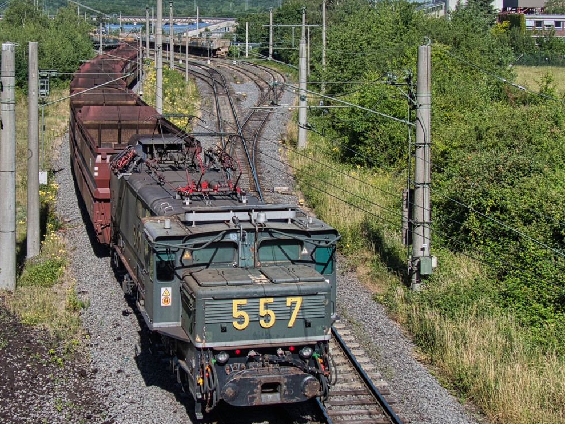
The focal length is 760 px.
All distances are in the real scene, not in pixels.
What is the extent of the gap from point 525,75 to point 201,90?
27730mm

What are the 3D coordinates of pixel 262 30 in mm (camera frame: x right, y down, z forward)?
(-2134, -19006, 78657)

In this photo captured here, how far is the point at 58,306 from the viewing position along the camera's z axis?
53.9 feet

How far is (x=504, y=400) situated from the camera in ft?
42.0

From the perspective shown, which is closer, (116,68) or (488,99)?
(488,99)

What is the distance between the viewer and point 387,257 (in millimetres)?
19859

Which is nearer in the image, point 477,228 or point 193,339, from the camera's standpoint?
point 193,339

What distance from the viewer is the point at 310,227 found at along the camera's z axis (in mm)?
11783

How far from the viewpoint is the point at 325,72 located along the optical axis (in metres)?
37.9

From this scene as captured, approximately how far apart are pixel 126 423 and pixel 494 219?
35.4 ft

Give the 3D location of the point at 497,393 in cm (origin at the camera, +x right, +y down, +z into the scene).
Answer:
(358, 302, 1303)

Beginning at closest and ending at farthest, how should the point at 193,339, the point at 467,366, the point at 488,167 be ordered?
the point at 193,339 < the point at 467,366 < the point at 488,167

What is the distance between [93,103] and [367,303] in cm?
1496

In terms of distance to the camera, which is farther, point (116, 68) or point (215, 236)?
point (116, 68)

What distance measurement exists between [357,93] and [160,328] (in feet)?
61.5

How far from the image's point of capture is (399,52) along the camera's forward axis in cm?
3507

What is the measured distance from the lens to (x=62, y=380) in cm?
1332

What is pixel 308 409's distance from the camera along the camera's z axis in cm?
1251

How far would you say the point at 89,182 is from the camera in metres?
19.7

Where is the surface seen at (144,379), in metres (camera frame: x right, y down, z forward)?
(-2.42, 2.93, 13.30)

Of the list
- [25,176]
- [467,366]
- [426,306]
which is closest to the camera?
[467,366]

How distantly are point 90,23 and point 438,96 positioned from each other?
54.9 meters

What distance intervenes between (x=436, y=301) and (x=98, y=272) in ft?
26.5
